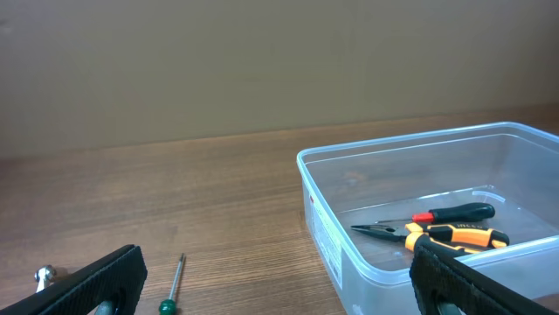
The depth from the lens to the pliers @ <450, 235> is 31.4 centimetres.
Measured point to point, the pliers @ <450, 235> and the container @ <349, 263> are 17.5 centimetres apart.
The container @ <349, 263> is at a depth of 20.8 centimetres.
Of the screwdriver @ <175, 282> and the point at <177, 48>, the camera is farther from the point at <177, 48>.
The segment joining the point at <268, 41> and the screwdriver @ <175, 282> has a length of 44.2 centimetres.
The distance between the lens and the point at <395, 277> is 18.0 centimetres.
